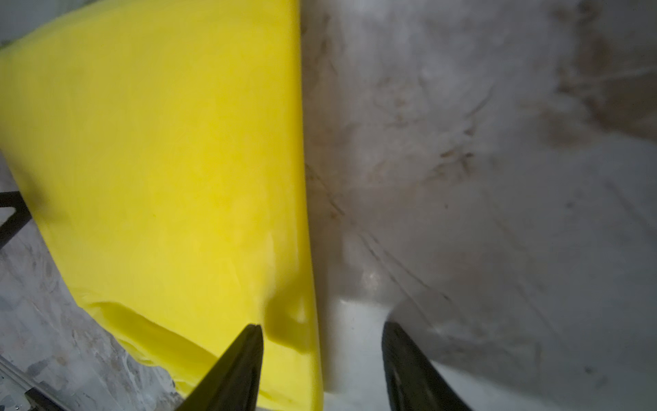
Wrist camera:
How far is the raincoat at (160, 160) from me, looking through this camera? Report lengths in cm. It's roughly 10.3 cm from the lens.
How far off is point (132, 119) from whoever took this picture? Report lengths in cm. I'd say 10.5 cm.
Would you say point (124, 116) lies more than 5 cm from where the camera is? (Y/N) Y.
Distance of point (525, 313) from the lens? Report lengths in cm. It's about 7.4 cm away.
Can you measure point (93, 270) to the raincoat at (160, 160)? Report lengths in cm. The distance is about 13.6 cm.
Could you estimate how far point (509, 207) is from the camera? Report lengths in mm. 68 mm from the camera.
